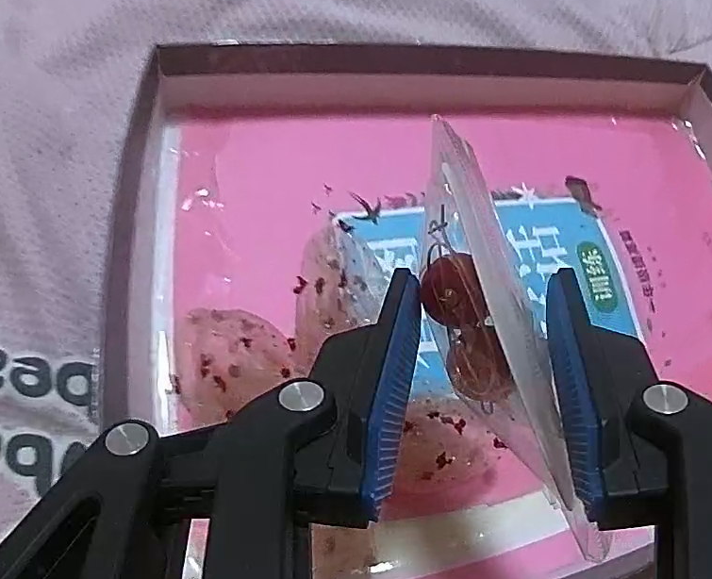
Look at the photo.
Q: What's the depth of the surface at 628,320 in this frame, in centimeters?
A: 23.2 centimeters.
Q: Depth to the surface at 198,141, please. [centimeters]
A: 25.2 centimeters.
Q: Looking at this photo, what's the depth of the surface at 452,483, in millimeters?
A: 184 millimeters.
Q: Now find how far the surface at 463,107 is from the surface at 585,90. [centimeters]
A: 6.9 centimeters.
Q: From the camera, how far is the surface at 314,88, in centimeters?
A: 25.7 centimeters.
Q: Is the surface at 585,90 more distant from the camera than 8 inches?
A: Yes.
